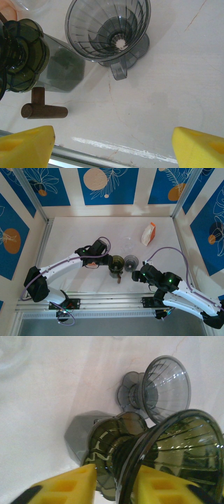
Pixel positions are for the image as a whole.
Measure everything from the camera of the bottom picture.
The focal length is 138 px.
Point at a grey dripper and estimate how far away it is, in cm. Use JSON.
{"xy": [164, 385], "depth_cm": 24.4}
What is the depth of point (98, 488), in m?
0.14
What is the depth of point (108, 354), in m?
0.24
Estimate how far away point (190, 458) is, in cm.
12.3
